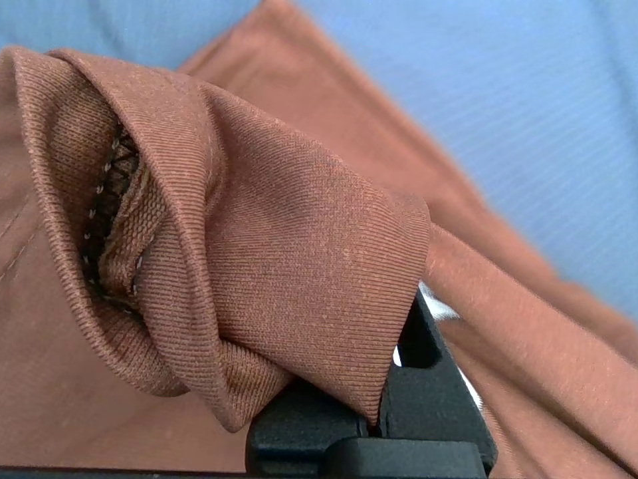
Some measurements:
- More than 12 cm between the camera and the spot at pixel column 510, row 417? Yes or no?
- Yes.
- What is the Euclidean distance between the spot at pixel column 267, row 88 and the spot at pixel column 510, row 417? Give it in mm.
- 198 mm.
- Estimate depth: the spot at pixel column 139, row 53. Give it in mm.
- 208 mm.
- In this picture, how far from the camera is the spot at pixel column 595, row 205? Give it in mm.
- 313 mm.
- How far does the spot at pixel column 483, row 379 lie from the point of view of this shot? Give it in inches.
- 7.8 in.
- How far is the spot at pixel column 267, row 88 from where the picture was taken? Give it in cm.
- 22.5 cm.
